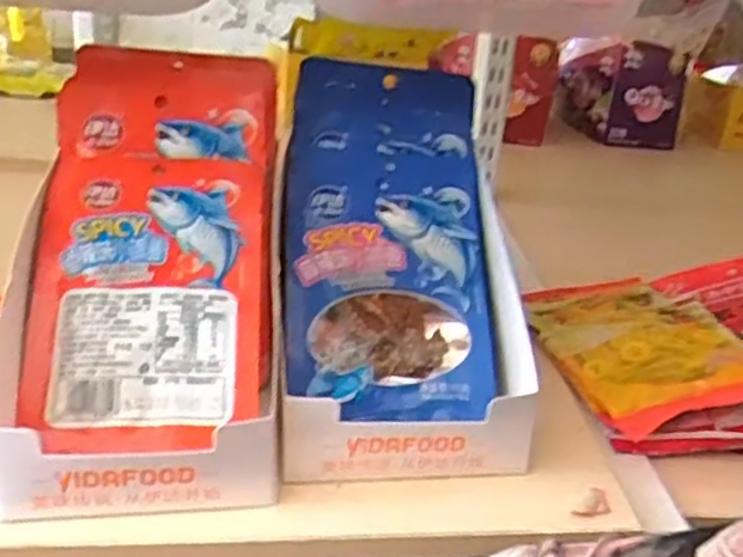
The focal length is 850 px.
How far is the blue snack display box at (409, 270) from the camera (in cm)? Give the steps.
Edges: (404, 67), (409, 479)
Actual size ≈ 23.0 cm
Size in pixels = sqrt((409 - 404)^2 + (479 - 67)^2) = 412 px
Distance from the camera = focal length * actual size / size in pixels = 850 * 23.0 / 412 = 47.5 cm
